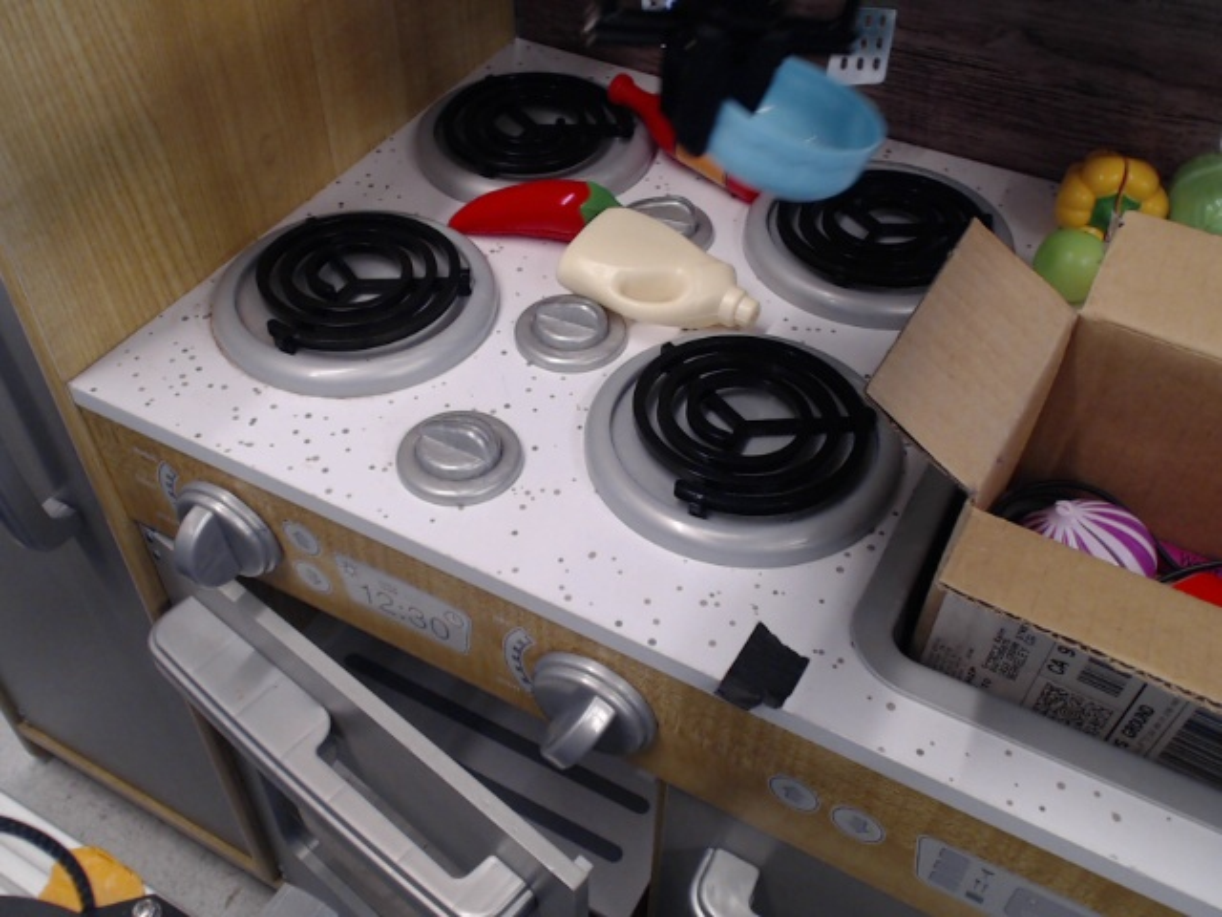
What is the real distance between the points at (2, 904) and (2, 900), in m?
0.001
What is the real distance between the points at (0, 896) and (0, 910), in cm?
0.3
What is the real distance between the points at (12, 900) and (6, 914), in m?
0.003
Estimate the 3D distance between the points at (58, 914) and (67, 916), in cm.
0.2
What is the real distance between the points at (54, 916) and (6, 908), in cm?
1.2
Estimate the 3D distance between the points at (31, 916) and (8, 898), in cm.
0.8
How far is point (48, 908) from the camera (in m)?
0.27
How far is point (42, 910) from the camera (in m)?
0.27
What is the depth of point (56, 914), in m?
0.27
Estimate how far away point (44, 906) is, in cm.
26.9
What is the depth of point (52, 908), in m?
0.27
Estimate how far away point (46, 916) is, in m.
0.27
